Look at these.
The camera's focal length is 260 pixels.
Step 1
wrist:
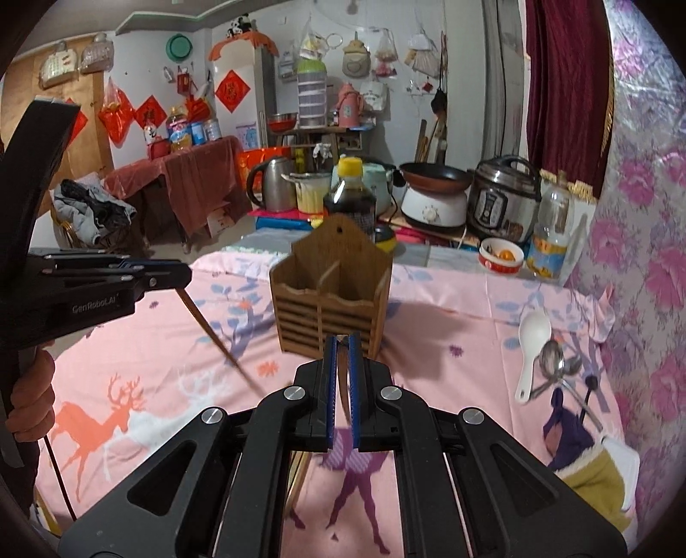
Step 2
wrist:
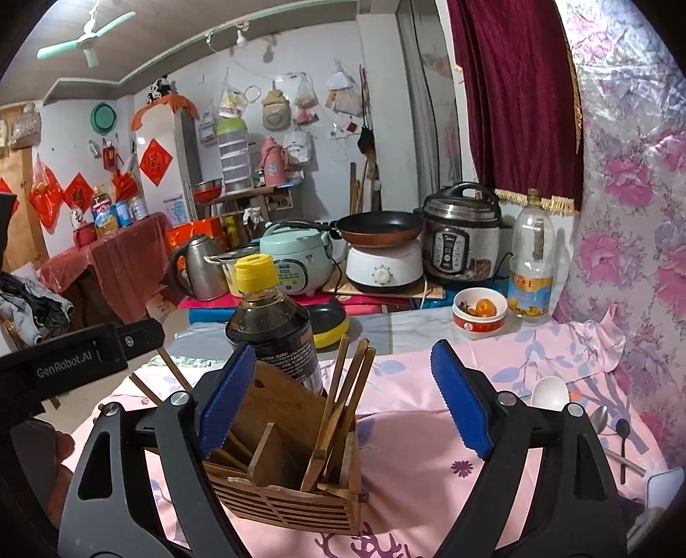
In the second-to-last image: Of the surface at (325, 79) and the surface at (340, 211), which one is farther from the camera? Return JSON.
{"result": "surface at (325, 79)"}
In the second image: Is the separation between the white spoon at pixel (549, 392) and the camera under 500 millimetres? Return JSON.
{"result": true}
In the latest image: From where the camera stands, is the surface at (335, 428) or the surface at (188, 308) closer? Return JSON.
{"result": "surface at (335, 428)"}
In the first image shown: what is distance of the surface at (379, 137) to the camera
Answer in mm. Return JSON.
{"result_mm": 2140}
